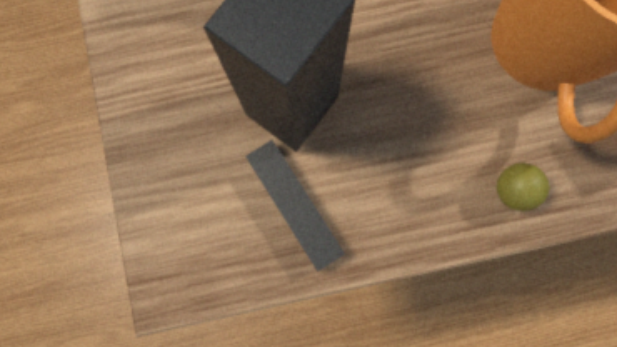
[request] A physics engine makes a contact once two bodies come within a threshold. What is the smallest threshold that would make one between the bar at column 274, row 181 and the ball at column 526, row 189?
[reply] about 0.111 m
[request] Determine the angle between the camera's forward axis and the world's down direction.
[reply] about 8°
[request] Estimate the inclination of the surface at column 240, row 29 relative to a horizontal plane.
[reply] about 0°
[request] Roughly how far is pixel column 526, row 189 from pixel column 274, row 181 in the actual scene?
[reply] about 0.164 m
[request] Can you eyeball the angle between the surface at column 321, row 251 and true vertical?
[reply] about 90°
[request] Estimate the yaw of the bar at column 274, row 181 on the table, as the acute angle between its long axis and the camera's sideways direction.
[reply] about 58°
